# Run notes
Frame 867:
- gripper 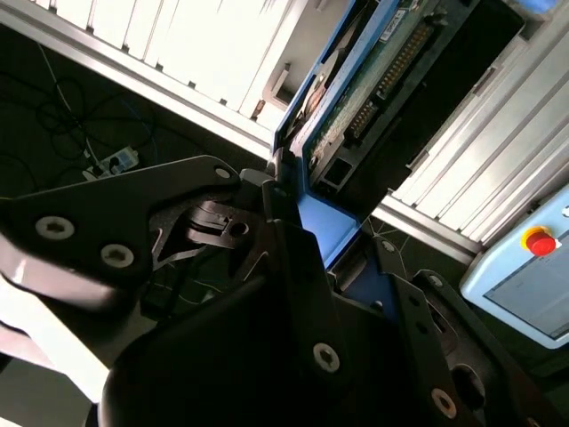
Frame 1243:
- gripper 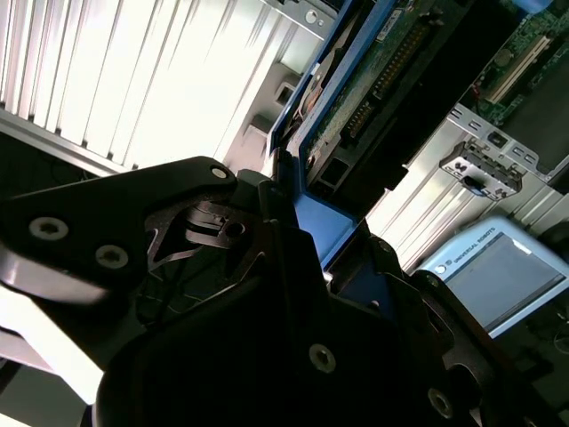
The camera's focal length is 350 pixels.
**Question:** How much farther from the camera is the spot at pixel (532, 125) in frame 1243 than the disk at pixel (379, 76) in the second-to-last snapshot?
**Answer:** 291 millimeters

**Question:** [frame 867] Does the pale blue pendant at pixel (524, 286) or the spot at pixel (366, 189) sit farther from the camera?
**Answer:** the pale blue pendant at pixel (524, 286)

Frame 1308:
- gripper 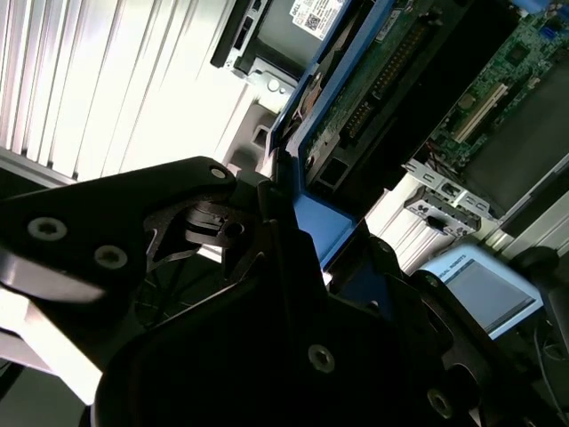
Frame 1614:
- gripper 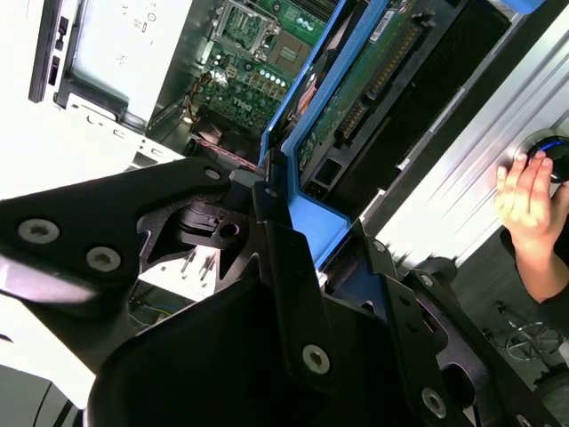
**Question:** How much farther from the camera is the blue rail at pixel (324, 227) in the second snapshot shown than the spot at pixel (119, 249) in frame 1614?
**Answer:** 62 millimeters

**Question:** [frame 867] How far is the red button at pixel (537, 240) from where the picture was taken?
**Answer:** 427 millimeters

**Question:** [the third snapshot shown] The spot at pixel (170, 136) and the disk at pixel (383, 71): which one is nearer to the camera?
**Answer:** the disk at pixel (383, 71)

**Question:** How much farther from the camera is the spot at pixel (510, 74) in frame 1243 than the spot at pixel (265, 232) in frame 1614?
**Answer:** 336 millimeters

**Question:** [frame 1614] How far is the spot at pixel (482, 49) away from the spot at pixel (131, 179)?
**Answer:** 112 millimeters

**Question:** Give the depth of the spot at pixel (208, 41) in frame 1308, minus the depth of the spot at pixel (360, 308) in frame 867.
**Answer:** 351 millimeters

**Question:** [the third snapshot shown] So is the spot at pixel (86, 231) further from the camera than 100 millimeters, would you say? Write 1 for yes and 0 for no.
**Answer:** 0

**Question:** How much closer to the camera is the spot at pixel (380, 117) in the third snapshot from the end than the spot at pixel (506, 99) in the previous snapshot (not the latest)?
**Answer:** 329 millimeters

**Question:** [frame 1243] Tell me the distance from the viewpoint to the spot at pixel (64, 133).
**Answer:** 515 millimeters

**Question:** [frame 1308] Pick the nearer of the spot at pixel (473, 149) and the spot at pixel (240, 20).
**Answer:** the spot at pixel (240, 20)

